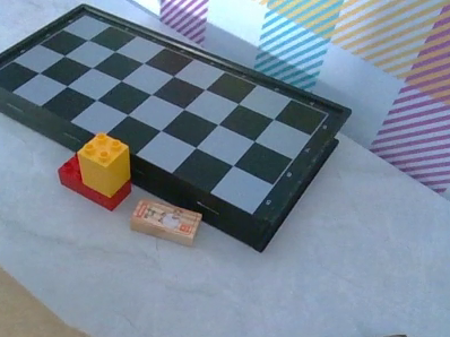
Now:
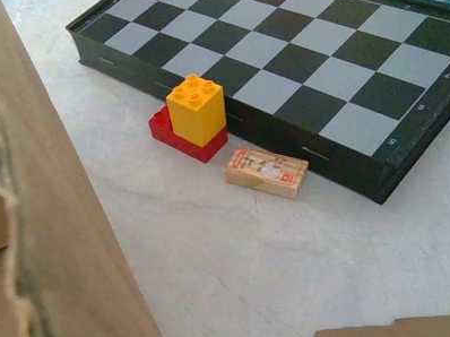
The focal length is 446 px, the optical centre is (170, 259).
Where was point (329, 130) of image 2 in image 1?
[219, 190]
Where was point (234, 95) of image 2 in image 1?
[138, 153]
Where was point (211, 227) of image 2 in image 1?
[119, 271]
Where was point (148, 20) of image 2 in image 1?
[56, 74]
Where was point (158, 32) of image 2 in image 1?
[67, 86]
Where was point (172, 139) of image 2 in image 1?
[81, 188]
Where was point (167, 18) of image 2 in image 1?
[75, 74]
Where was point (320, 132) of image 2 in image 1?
[212, 191]
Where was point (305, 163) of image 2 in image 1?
[199, 215]
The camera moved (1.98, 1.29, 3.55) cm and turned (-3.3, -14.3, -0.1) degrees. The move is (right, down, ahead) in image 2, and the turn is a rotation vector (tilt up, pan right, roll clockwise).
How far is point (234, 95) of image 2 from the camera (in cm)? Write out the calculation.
In image 1: (138, 153)
Lens distortion: small
Corrected for the turn = (138, 153) rotated by (3.3, 14.3, 0.1) degrees = (251, 124)
Shift in y = 124 - 95 = 29 px
Pixels from centre = 124 - 259 = -135 px
Depth = (focal length * move down - pixels from centre * move ahead) / shift = (446 * 1.29 - (-135) * 3.55) / 29 = (575.34 - (-479.25)) / 29 = 1054.59 / 29 = 36.4 cm
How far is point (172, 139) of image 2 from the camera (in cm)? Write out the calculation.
In image 1: (81, 188)
Lens distortion: small
Corrected for the turn = (81, 188) rotated by (3.3, 14.3, 0.1) degrees = (193, 163)
Shift in y = 163 - 139 = 24 px
Pixels from centre = 163 - 259 = -96 px
Depth = (focal length * move down - pixels from centre * move ahead) / shift = (446 * 1.29 - (-96) * 3.55) / 24 = (575.34 - (-340.8)) / 24 = 916.14 / 24 = 38.2 cm
